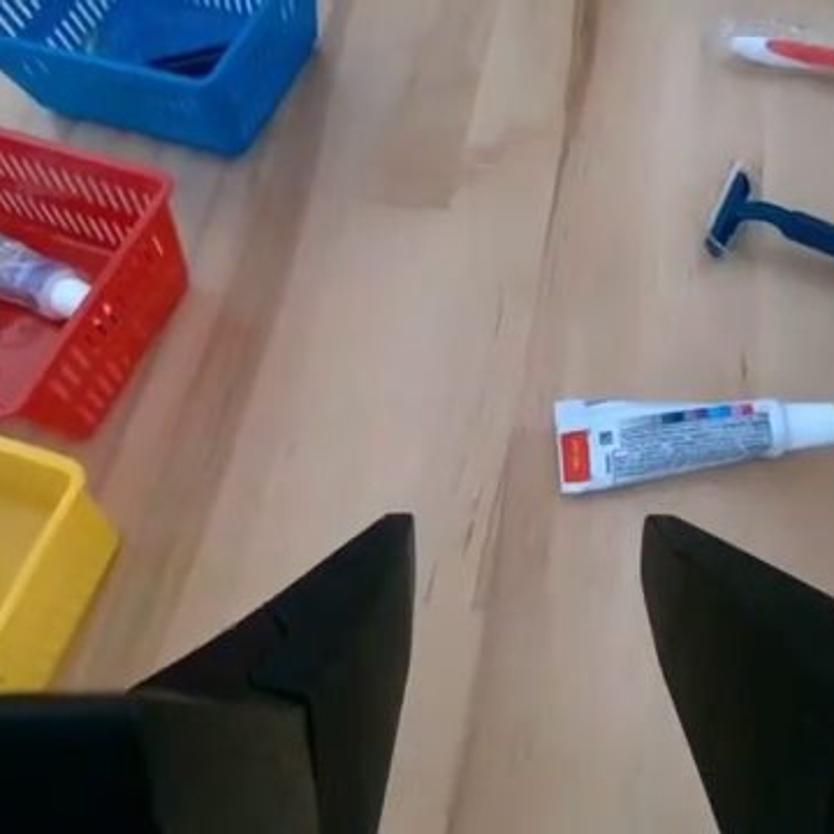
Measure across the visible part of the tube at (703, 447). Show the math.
Actual size ≈ 10.3 cm
Endpoints: (557, 447), (828, 447)
Size in the image = 828 - 557 = 271 px
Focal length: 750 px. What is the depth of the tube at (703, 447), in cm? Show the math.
Depth = focal length * actual size / size in the image = 750 * 10.3 / 271 = 28.5 cm
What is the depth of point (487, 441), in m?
0.30
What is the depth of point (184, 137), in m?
0.37
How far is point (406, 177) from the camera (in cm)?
35.6
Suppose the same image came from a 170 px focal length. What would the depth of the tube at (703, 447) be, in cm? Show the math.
Depth = focal length * actual size / size in the image = 170 * 10.3 / 271 = 6.5 cm
